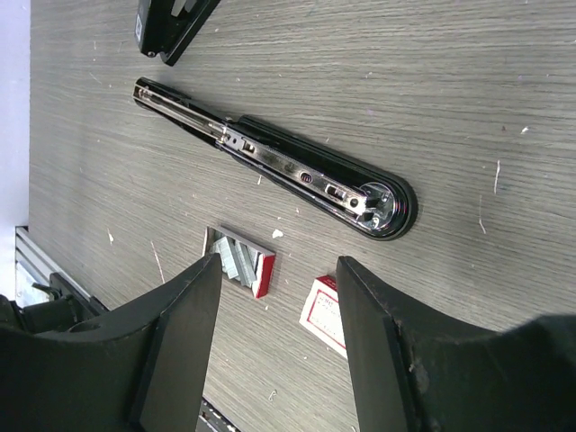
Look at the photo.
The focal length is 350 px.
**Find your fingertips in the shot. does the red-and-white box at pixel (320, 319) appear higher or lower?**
lower

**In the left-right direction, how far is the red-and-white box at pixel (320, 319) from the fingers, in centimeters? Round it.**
3cm to the right

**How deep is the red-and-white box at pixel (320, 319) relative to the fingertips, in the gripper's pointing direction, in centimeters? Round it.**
about 2cm

